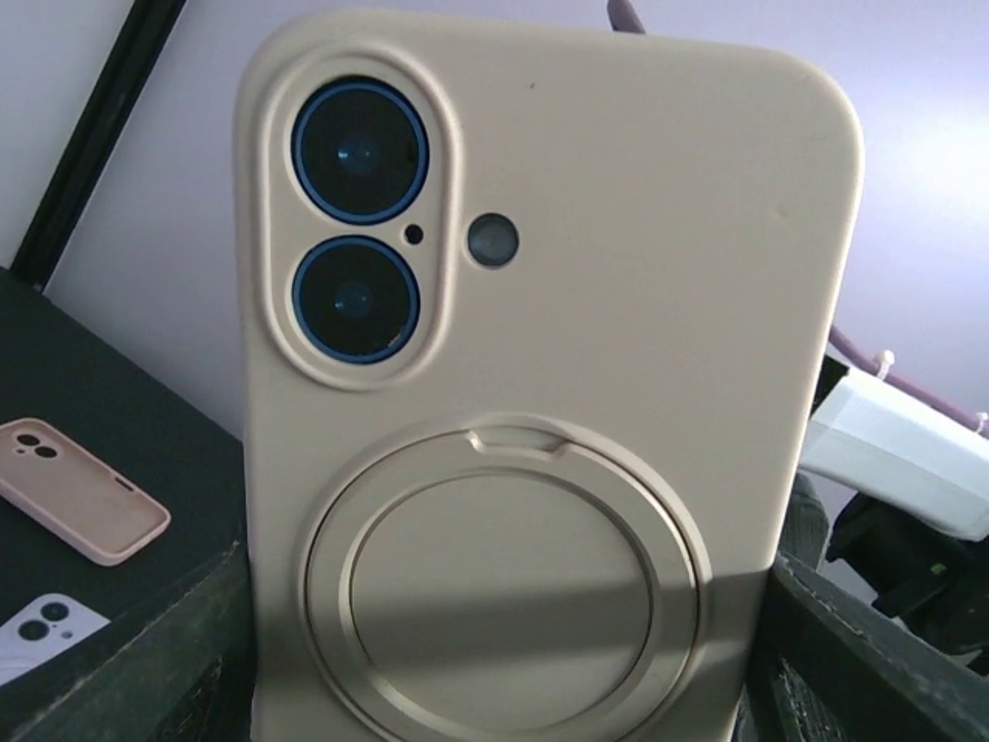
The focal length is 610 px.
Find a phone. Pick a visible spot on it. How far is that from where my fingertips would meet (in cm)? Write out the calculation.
Where the fingertips would meet: at (500, 585), depth ≈ 9.6 cm
Phone: at (541, 254), depth ≈ 7.0 cm
Forward = object depth − fingertip depth = 7.0 − 9.6 = -2.6 cm
Right of the fingertips ≈ 0.5 cm
Down from the fingertips ≈ -4.7 cm
Total distance = √(forward² + right² + down²) = √((-2.6)² + 0.5² + (-4.7)²) = 5.4 cm
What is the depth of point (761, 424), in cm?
7.4
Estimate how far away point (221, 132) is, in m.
0.678
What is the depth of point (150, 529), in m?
0.500
